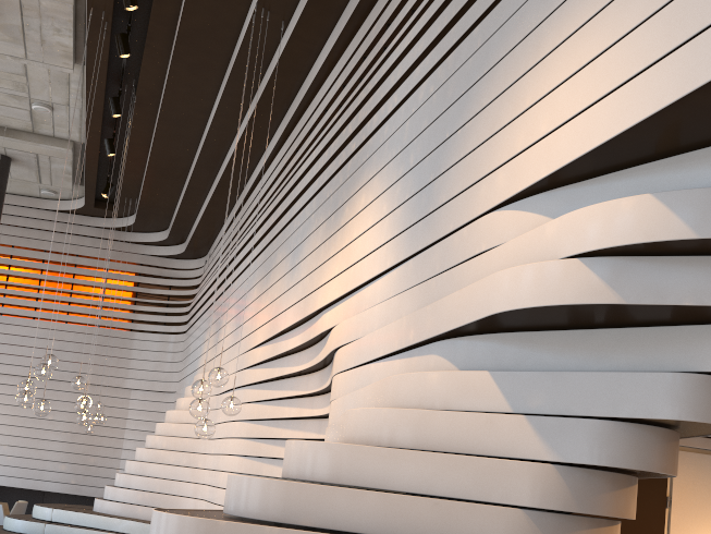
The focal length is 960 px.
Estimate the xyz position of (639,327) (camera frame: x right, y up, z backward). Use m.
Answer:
(1.07, -0.23, -3.62)

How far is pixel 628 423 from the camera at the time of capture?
11.6 feet

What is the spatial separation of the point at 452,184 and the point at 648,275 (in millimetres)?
1615

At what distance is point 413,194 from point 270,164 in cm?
622

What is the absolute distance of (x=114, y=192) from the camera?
1647cm

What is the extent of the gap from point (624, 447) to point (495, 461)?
486 millimetres

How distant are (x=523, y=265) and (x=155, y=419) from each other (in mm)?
14179

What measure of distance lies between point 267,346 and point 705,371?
6058 millimetres

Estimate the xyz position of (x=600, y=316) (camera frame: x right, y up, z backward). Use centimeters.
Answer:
(91, -19, -359)

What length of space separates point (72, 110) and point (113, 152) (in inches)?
30.5

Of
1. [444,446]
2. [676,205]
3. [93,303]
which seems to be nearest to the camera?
[676,205]

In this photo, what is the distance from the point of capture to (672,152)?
11.1 feet

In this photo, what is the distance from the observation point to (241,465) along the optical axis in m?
9.73

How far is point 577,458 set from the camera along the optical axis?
3.57 metres

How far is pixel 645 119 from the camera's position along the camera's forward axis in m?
3.14

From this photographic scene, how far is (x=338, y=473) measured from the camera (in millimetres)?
3934

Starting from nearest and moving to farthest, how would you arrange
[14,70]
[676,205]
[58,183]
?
[676,205], [14,70], [58,183]

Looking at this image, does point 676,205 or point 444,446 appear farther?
point 444,446

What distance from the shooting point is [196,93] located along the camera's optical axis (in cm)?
1095

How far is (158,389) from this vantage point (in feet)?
55.6

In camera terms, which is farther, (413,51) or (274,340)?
(274,340)

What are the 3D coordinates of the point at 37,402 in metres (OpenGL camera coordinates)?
(-3.00, -1.28, -8.92)

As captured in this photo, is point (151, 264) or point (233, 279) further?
point (151, 264)
